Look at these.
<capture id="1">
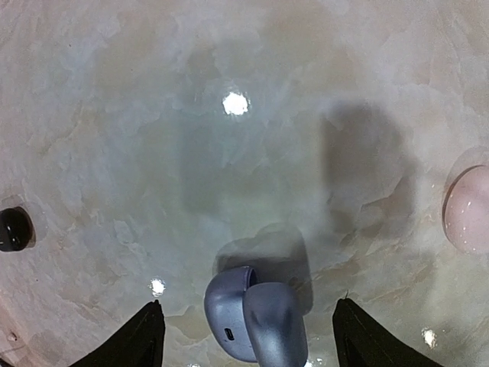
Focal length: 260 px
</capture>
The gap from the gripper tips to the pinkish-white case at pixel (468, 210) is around 5 inches.
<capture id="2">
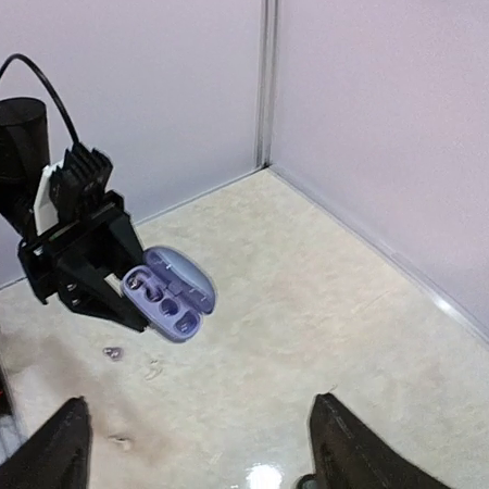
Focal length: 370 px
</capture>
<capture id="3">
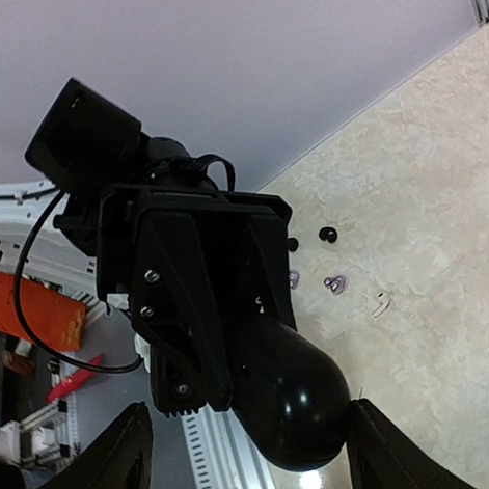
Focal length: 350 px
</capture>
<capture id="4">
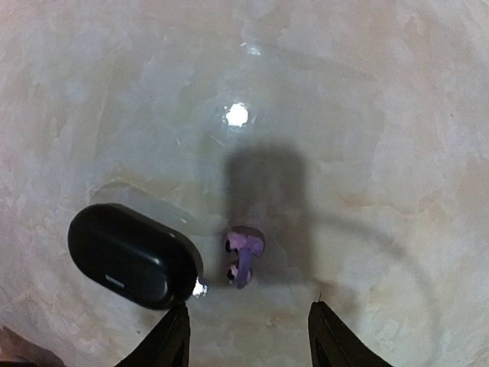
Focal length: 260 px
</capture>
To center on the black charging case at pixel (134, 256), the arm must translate left.
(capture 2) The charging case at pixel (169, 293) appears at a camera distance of 10 inches.
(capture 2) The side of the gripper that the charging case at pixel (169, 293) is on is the left.
